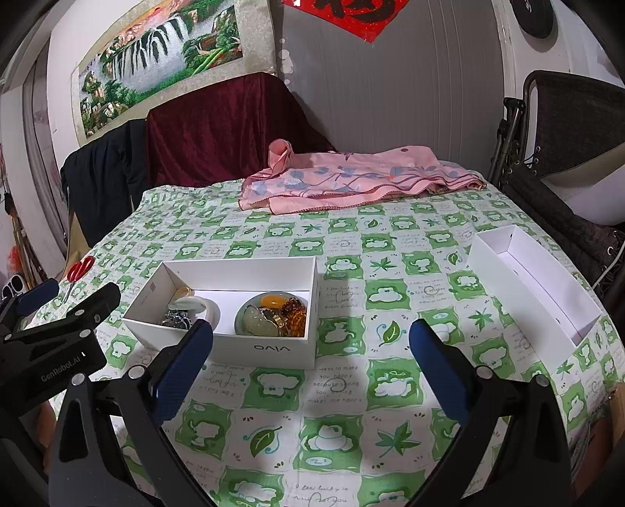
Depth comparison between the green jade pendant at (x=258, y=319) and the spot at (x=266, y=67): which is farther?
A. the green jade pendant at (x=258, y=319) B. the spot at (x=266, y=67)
B.
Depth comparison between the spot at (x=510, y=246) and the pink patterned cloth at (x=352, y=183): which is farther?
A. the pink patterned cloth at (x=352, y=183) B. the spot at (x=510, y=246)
A.
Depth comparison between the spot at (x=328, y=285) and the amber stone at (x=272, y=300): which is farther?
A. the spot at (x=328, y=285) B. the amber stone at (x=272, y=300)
A.
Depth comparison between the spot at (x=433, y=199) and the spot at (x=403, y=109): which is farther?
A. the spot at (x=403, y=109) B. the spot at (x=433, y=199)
A.
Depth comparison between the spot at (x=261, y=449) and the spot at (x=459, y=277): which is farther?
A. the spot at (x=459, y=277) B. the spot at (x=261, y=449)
A.
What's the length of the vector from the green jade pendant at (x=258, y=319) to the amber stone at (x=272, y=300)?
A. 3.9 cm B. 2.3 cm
B.
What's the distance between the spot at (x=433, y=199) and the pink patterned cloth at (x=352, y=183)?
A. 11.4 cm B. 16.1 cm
B.
